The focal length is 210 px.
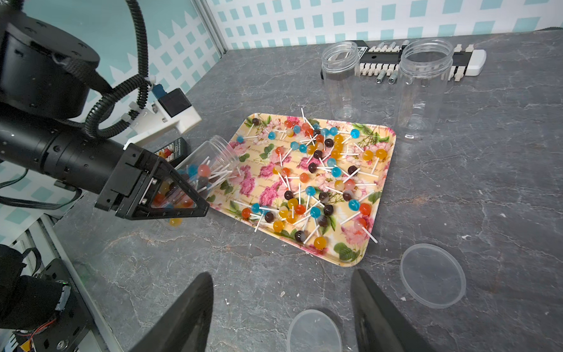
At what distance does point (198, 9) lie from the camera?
725 mm

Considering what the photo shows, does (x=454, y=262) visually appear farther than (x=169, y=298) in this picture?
No

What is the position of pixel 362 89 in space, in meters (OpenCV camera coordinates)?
(0.163, -0.164, 0.426)

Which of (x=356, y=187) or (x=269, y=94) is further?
(x=269, y=94)

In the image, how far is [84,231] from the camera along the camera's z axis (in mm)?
454

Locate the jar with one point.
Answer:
(211, 161)

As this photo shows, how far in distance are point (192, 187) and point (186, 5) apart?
0.745m

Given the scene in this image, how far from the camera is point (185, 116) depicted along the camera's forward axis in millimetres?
260

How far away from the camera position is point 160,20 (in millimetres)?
649

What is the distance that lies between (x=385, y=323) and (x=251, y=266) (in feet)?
0.820

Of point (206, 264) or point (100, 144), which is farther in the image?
point (206, 264)

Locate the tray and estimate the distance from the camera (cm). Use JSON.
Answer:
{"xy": [349, 252], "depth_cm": 26.3}

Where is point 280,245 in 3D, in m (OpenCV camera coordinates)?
(-0.002, 0.090, 0.299)

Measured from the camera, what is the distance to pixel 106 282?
1.175ft

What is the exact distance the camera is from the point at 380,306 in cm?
7.4

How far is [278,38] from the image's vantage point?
68.6 cm

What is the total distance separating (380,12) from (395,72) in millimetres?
201

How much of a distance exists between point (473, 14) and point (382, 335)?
0.614 m

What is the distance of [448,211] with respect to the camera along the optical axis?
25.6cm
